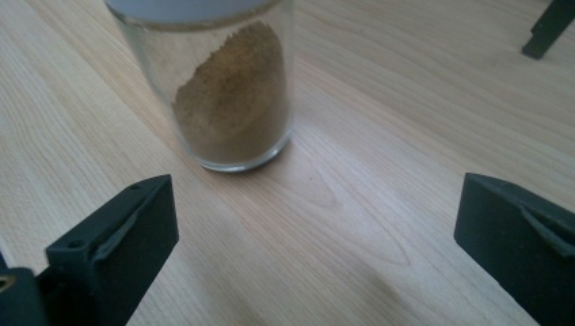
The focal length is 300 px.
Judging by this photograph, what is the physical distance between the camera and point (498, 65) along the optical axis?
0.20m

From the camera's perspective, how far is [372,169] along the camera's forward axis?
0.515 feet

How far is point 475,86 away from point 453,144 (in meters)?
0.05

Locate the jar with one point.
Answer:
[233, 95]

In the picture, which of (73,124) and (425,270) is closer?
(425,270)

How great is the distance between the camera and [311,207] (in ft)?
0.48

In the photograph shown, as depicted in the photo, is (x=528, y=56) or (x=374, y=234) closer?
(x=374, y=234)

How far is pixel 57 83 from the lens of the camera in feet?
0.67

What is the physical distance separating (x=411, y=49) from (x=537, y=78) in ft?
0.27

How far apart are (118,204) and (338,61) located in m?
0.17

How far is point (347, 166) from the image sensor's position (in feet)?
0.52

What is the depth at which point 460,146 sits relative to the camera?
164mm

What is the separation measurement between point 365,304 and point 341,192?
0.173ft

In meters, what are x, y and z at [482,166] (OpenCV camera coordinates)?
(0.104, 0.002, 0.157)

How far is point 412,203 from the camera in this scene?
14.6cm

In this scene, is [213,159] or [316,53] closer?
[213,159]

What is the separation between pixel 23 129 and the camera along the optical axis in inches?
7.11

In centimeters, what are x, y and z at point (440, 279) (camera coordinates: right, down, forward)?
(6.6, 5.0, 12.7)
